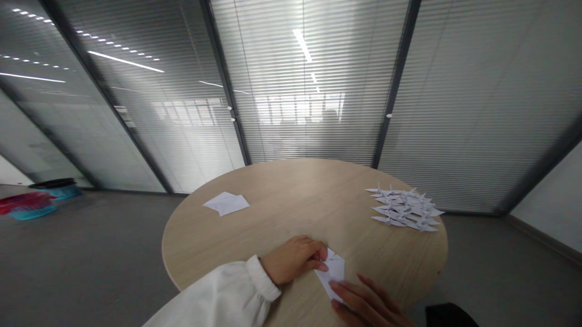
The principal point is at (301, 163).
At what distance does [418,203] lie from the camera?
451mm

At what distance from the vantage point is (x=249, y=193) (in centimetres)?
54.3

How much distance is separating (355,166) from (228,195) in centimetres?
63.1

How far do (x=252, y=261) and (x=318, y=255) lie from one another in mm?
136

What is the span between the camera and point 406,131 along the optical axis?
100.5cm

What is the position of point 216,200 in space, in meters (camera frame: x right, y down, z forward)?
(-0.289, 0.167, 0.497)

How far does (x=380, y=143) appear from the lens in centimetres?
107.5

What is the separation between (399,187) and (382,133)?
0.665 m

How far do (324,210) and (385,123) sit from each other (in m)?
0.933

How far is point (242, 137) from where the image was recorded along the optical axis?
3.974 feet

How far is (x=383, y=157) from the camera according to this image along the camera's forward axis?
1.115 metres

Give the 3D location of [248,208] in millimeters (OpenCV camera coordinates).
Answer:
(-166, 189, 461)

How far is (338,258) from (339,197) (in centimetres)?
24.0

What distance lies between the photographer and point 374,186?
570 millimetres

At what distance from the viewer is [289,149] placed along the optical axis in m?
2.209

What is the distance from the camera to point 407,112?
0.951 meters

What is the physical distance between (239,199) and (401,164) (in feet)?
3.733

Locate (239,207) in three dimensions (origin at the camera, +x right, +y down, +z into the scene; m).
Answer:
(-0.198, 0.183, 0.466)
